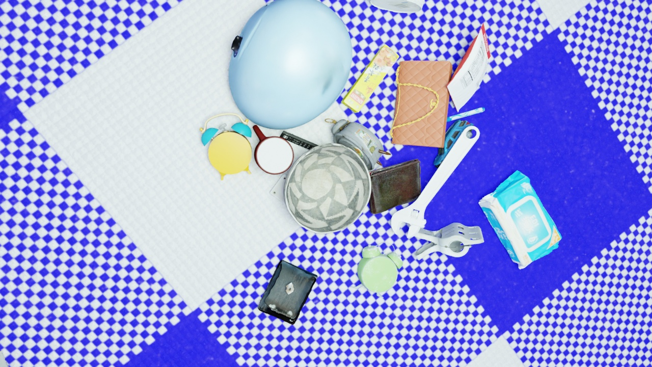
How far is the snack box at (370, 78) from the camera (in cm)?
97.2
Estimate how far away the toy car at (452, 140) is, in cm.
100.6
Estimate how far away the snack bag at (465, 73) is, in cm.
97.0
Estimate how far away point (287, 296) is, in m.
0.967
